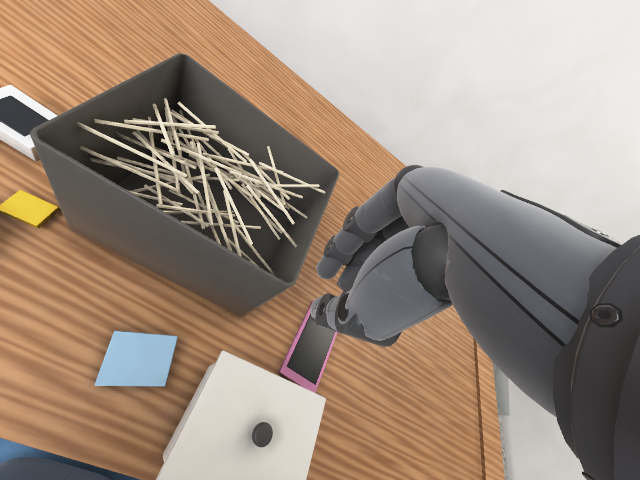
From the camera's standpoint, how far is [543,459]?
1.625 m

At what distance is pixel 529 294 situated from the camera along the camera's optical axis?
0.053 m

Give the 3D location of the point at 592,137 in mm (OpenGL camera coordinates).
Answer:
(1363, 513, -1337)

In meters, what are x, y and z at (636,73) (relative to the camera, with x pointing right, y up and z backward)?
(1.331, 0.700, -1.124)

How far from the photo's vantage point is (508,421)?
1.871m

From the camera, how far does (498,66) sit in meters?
1.236

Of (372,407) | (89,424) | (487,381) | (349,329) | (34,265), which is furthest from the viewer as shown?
(487,381)

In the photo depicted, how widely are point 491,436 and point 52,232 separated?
1113mm

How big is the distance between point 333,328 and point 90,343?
453 mm

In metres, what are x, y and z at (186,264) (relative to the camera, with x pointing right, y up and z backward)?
(-0.205, -0.038, -0.410)

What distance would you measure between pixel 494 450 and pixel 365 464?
443 mm

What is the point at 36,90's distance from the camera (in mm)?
509

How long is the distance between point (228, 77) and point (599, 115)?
5.463 ft

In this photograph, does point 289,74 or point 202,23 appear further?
point 289,74

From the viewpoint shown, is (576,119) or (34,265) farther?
(576,119)

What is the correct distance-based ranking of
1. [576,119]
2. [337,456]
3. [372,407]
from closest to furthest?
[337,456], [372,407], [576,119]

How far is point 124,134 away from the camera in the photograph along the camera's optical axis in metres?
0.433

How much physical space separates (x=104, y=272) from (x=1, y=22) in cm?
55.9

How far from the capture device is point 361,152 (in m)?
1.022

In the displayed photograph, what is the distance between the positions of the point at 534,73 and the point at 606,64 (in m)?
0.250

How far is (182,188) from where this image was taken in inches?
22.67

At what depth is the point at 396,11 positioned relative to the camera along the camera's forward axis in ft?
3.924

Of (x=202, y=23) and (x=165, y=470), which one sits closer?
(x=165, y=470)
